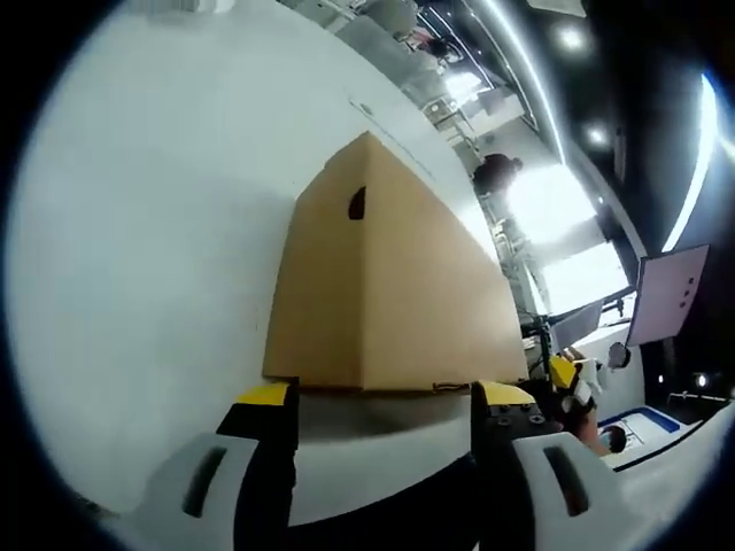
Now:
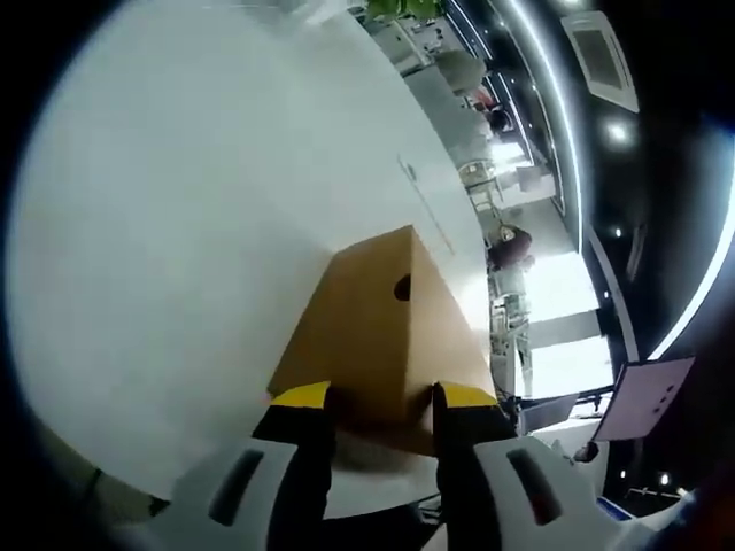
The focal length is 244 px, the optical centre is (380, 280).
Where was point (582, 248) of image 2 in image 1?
[565, 158]
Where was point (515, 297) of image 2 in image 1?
[511, 221]
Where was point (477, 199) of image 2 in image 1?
[447, 134]
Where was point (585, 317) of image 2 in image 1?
[585, 226]
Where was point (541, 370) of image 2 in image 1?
[556, 287]
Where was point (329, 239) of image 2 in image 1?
[287, 186]
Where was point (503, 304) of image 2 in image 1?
[502, 230]
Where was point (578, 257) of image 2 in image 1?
[563, 168]
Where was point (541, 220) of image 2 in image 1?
[517, 141]
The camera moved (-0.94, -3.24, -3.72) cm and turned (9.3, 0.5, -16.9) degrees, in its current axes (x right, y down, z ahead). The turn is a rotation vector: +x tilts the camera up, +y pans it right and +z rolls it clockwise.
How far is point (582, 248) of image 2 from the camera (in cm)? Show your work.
Match in image 1: (565, 158)
Lens distortion: too large to triangulate
Depth ~ 408.1 cm
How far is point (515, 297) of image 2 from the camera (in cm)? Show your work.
Match in image 1: (511, 221)
Lens distortion: too large to triangulate
Depth ~ 404.1 cm
